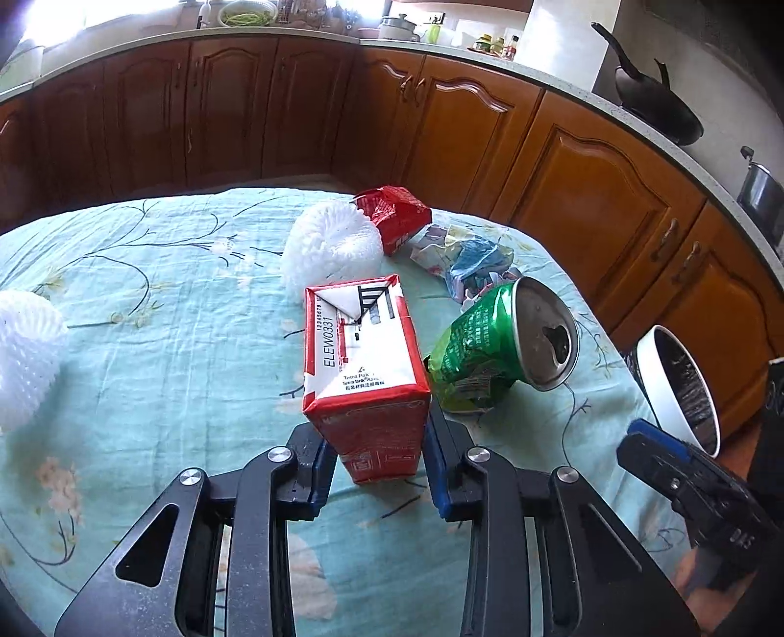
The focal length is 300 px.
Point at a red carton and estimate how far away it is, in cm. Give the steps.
Pixel: (366, 399)
Opposite edges: (304, 389), (424, 371)
Apparent size = sqrt((424 - 304)^2 + (389 - 371)^2) = 121 px
Real size ≈ 3.0 cm
Depth = focal length * real size / apparent size = 300 * 3.0 / 121 = 7.4 cm
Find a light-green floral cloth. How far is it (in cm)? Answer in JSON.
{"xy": [181, 370], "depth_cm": 14.0}
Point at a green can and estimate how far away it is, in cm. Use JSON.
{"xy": [518, 332], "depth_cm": 10.8}
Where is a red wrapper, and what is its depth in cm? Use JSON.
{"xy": [398, 215], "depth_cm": 23.1}
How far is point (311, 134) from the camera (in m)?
1.154
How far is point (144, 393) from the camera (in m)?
0.124
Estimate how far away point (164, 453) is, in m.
0.109
